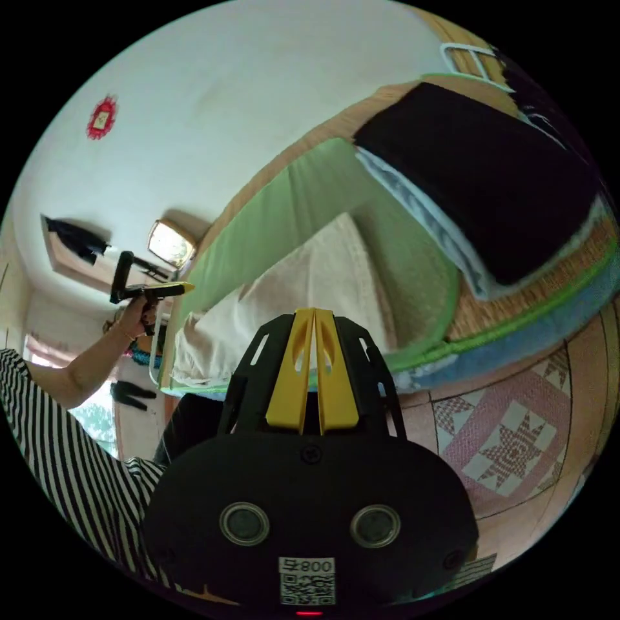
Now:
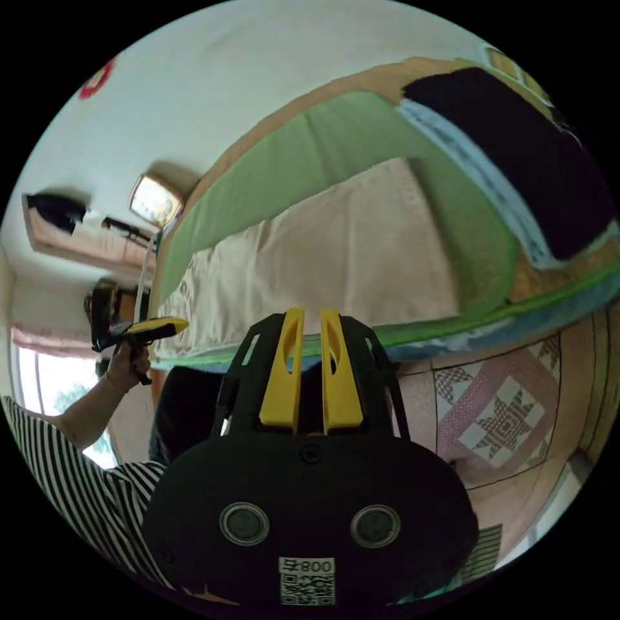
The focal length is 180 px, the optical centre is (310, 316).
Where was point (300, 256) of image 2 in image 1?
[273, 307]
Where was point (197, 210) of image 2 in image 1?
[207, 257]
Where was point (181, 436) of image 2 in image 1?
[182, 453]
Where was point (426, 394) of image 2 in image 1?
[426, 426]
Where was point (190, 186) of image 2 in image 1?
[202, 232]
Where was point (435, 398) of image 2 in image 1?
[435, 430]
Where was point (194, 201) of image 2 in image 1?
[204, 247]
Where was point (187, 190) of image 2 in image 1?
[199, 235]
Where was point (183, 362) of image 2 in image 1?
[192, 389]
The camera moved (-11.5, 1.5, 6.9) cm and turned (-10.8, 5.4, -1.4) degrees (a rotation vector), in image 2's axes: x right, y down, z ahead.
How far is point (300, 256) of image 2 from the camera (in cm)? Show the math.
Same point in image 1: (273, 307)
Lens distortion: small
Without the rotation = (273, 307) rotated by (10.8, -5.4, 1.4) degrees = (254, 270)
Disparity in x = 254 - 300 = -46 px
Pixels from centre = 254 - 310 = -56 px
Depth = (focal length * move right - pixels from centre * move ahead) / disparity = (180 * (-11.5) - (-56) * 6.9) / (-46) = (-2070 - (-386.4)) / (-46) = -1683.6 / (-46) = 36.6 cm
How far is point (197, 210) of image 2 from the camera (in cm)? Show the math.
Same point in image 1: (207, 257)
Lens distortion: too large to triangulate
Estimated depth ≈ 84.9 cm
